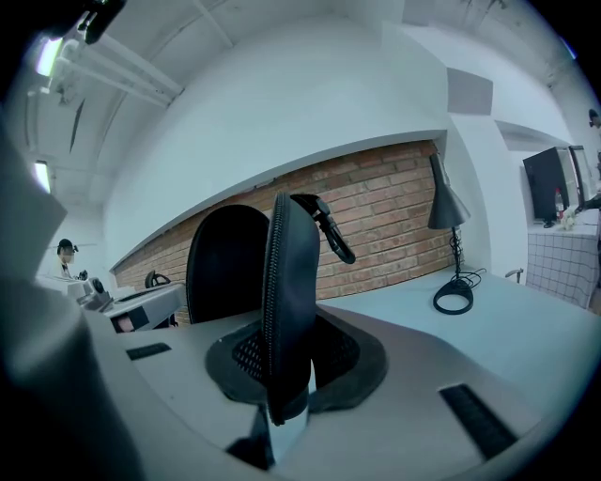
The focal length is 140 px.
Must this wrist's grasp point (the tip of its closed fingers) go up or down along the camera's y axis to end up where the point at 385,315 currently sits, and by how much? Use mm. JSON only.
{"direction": "down", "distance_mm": 243}

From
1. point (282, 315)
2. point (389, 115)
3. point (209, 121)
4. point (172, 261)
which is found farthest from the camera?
point (172, 261)

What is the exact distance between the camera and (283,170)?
0.651 m

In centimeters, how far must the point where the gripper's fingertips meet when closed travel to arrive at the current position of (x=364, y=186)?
69.5

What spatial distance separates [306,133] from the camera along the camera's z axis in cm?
56.6

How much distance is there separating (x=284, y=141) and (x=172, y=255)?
1310 mm

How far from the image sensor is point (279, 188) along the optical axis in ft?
2.427

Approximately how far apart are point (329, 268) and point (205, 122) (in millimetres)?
1268

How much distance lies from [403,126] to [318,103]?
414 mm

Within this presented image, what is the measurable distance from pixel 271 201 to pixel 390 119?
2.356 ft

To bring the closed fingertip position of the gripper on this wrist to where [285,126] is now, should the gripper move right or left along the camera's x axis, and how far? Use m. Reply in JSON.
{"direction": "left", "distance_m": 0.067}

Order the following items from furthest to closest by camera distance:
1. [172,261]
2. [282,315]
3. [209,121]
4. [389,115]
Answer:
[172,261] > [209,121] > [389,115] > [282,315]

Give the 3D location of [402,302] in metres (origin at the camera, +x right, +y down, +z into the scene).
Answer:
(0.418, 0.270, 0.479)

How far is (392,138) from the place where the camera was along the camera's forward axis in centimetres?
51.0

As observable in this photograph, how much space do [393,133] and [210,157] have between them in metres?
0.982

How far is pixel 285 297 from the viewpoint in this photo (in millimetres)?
75

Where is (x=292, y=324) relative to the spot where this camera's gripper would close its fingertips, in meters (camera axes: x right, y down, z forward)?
(0.002, -0.001, -0.031)

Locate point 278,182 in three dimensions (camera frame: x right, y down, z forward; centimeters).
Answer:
(-11.8, -29.0, 73.9)

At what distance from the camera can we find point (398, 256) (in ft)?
2.038

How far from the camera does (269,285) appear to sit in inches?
2.92

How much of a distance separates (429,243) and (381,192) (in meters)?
0.370

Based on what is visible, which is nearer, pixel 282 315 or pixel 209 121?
pixel 282 315

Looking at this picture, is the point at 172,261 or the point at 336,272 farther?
the point at 172,261

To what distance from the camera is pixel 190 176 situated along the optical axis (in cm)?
76.7

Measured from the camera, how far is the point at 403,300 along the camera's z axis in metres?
0.488

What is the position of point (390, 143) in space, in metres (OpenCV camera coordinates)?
(0.434, -0.450, 0.548)
